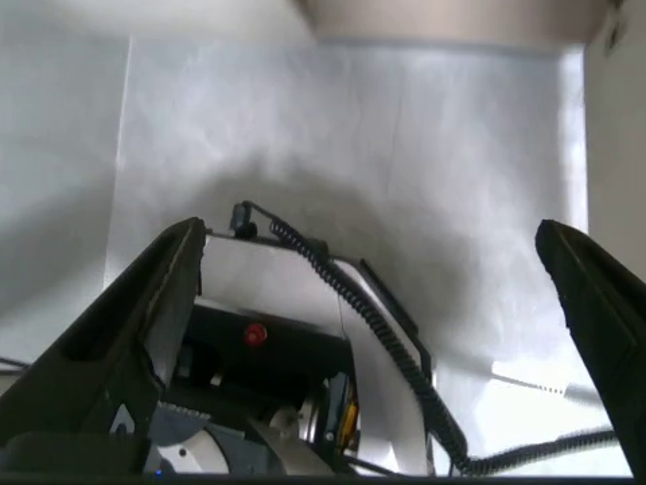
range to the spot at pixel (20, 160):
72.2 cm
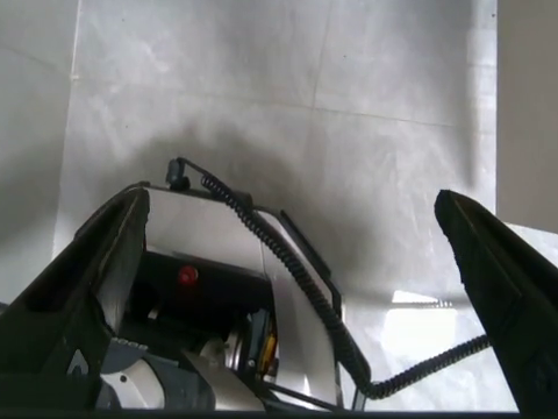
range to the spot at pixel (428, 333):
77.1 cm
